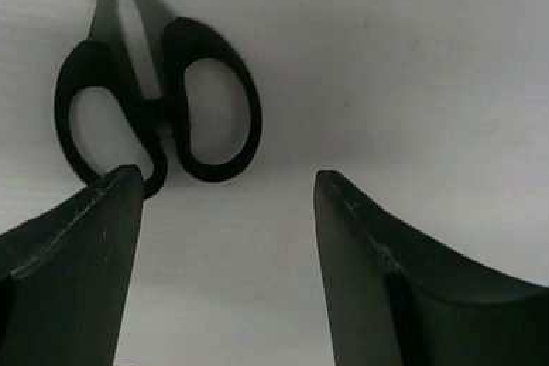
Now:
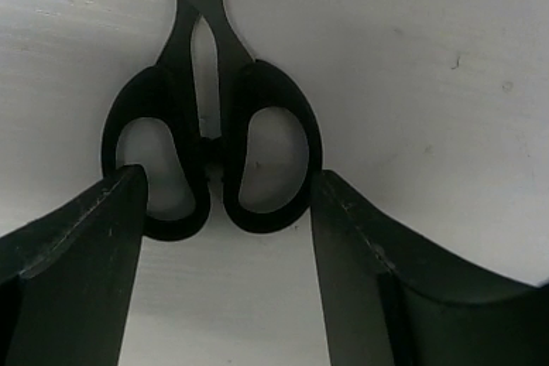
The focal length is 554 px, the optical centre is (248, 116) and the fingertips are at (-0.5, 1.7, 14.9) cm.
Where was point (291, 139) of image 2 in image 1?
[227, 87]
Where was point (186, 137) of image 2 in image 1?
[133, 103]
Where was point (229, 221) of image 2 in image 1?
[183, 174]
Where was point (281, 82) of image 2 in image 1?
[207, 36]
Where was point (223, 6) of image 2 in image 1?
out of view
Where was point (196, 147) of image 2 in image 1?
[142, 110]
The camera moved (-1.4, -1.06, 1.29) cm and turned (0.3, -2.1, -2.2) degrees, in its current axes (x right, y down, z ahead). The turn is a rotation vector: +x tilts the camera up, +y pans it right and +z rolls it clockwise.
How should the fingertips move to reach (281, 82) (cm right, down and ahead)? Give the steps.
Match in image 1: (207, 36)
Lens distortion: small
Corrected for the turn = (207, 36) rotated by (-0.3, 2.1, 2.2) degrees = (230, 38)
Shift in x = 230 - 281 = -51 px
Pixels from centre = 230 - 248 = -18 px
Depth = (focal length · move right - pixels from centre · move ahead) / shift = (554 · (-1.4) - (-18) · 1.29) / (-51) = (-775.6 - (-23.22)) / (-51) = -752.38 / (-51) = 14.8 cm
Right of the camera = (x - centre x) · depth / focal length = (281 - 248) · 14.8 / 554 = 0.9 cm
Down from the camera = (y - centre y) · depth / focal length = (82 - 116) · 14.8 / 554 = -0.9 cm
Offset = (right, down, depth) - fingertips = (0.9, -0.9, 14.8) - (-0.5, 1.7, 14.9) = (1.4, -2.6, -0.1) cm
Would closing now pinch that exact spot? no
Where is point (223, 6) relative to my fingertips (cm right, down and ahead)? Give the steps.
Match in image 1: out of view, so can't triangulate
Depth ≈ 13.3 cm
Right of the camera = (x - centre x) · depth / focal length = (223 - 248) · 13.3 / 554 = -0.6 cm
Down from the camera = (y - centre y) · depth / focal length = (6 - 116) · 13.3 / 554 = -2.6 cm
Offset = (right, down, depth) - fingertips = (-0.6, -2.6, 13.3) - (-0.5, 1.7, 14.9) = (-0.1, -4.3, -1.6) cm
Would closing now pinch that exact spot? no
